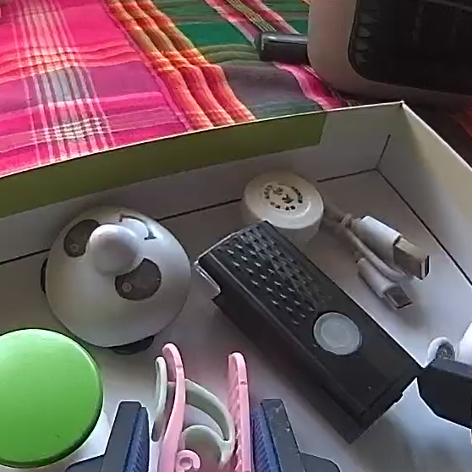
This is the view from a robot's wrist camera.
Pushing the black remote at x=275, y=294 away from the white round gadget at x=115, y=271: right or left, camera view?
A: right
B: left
A
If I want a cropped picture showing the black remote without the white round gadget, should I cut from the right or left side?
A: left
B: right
A
